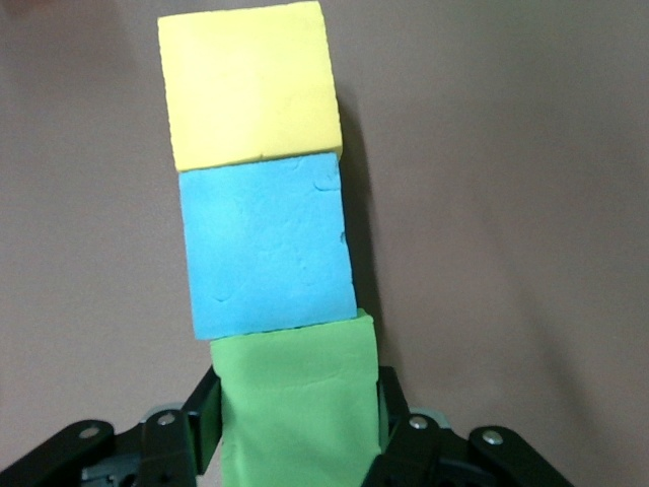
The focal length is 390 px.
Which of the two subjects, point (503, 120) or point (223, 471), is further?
point (503, 120)

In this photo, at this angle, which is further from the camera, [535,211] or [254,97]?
[535,211]

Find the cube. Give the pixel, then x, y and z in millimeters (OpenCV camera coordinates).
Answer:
[296, 406], at (-11, 55, 135)

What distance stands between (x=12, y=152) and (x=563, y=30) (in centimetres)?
29.5

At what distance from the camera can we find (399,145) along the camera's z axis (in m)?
0.203

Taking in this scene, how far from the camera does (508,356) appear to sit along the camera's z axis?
7.81 inches

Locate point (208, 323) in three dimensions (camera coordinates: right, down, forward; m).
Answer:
(-0.042, 0.026, 0.137)

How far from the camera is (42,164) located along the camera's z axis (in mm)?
199

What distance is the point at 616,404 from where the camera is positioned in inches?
7.79

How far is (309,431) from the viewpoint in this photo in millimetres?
136

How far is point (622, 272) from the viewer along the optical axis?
0.663 feet

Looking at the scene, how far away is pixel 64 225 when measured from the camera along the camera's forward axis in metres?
0.197

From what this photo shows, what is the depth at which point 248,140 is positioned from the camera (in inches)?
5.60

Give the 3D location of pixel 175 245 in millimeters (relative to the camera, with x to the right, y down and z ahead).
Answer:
(-76, -2, 198)

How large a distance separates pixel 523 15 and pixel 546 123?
0.060 meters

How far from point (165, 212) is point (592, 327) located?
0.226 m

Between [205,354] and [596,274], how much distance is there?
20.4 centimetres
